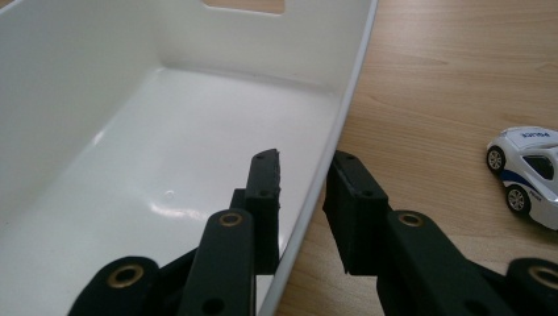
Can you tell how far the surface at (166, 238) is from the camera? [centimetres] 17.9
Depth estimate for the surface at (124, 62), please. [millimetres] 244
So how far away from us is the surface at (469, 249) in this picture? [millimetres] 153
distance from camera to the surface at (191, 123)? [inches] 9.1
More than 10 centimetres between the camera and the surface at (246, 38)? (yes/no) yes
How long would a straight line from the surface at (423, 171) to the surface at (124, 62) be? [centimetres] 25.0
